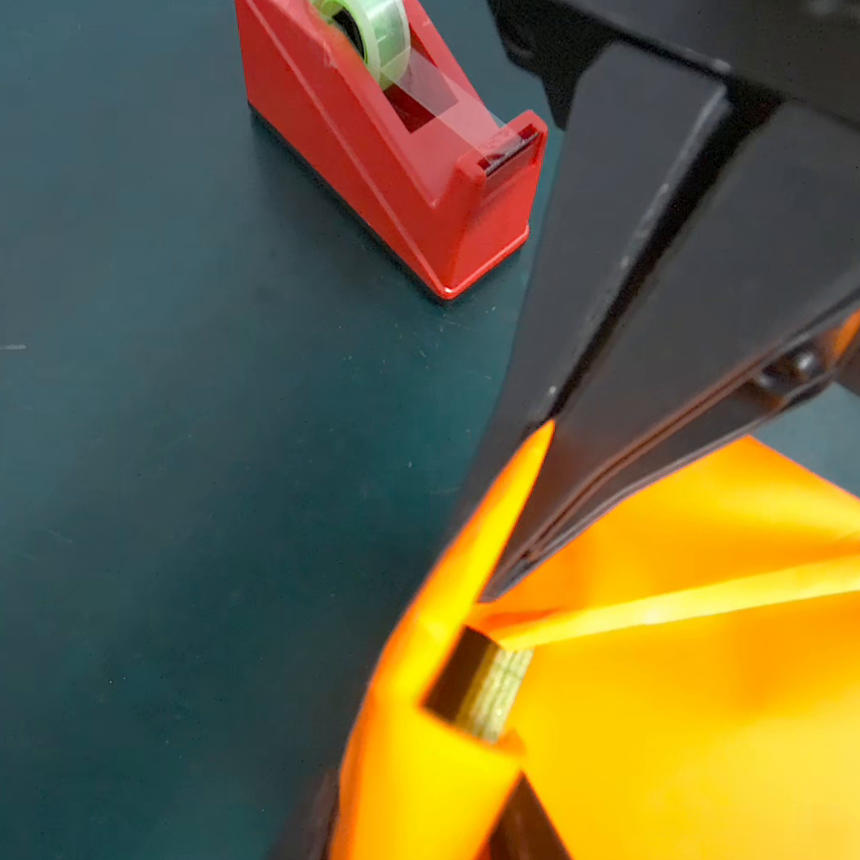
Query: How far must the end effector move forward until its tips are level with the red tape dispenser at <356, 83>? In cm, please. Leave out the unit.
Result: 22.0
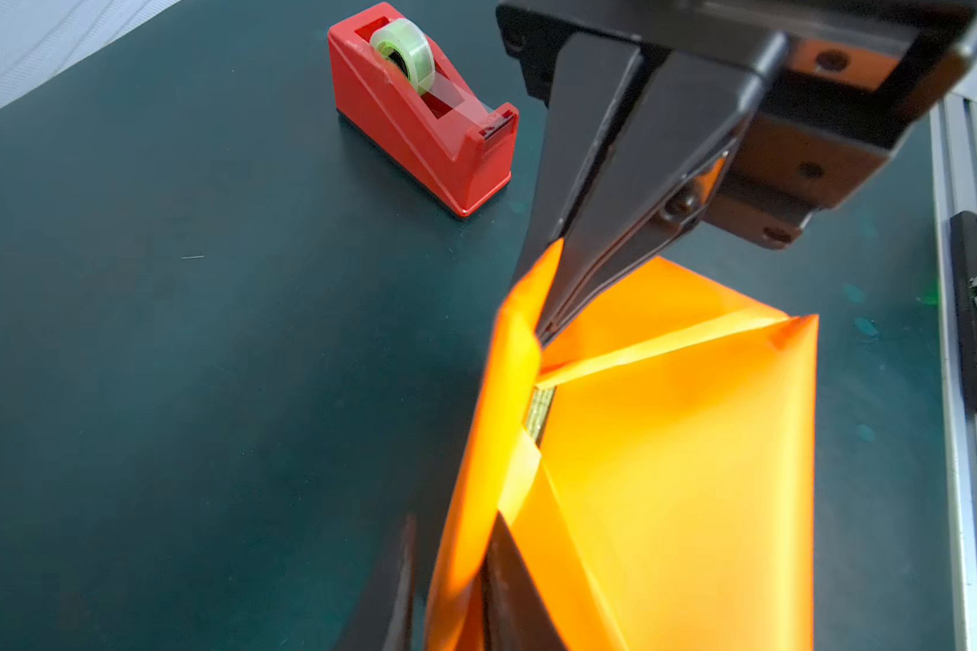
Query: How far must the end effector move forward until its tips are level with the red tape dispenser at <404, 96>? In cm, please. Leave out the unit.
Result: 24.3
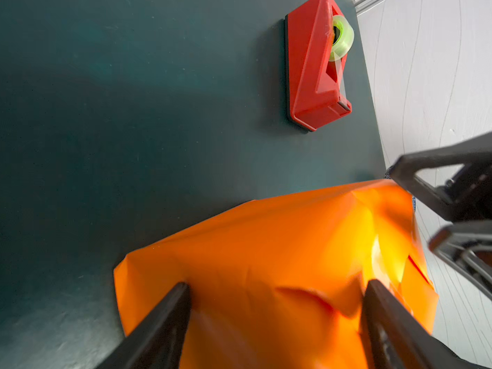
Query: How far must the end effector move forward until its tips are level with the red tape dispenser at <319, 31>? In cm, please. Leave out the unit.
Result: 26.8
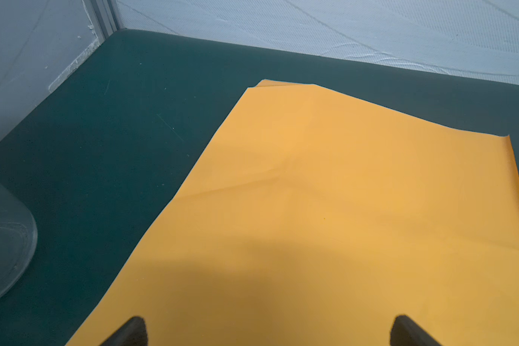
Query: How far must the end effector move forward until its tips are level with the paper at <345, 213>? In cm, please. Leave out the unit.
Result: 11.5
